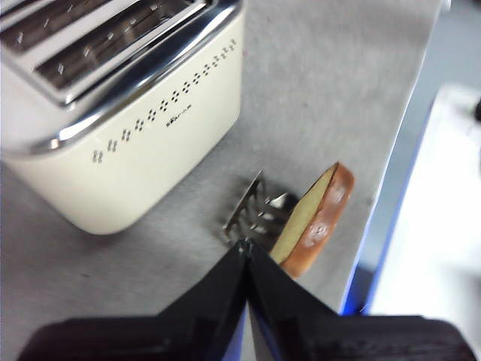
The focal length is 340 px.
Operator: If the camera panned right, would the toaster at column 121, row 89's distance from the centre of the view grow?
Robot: yes
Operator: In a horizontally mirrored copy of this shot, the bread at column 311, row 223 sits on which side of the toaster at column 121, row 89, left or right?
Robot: left
